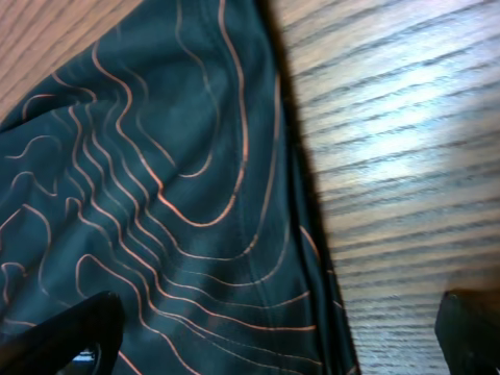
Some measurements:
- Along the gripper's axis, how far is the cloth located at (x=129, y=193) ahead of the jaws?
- Around 2.3 inches to go.
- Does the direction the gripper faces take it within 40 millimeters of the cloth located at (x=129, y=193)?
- nope
